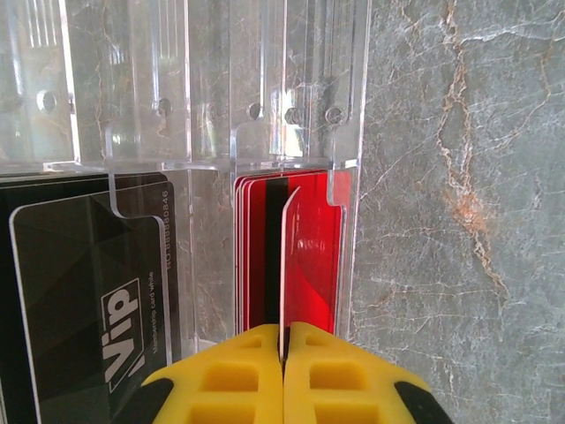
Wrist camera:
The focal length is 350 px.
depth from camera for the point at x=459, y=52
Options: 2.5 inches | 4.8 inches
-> 4.8 inches
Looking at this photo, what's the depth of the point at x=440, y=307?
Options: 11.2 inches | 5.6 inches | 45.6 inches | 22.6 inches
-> 5.6 inches
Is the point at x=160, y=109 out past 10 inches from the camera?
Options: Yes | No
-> No
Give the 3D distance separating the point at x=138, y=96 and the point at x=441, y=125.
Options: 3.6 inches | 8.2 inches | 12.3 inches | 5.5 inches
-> 5.5 inches
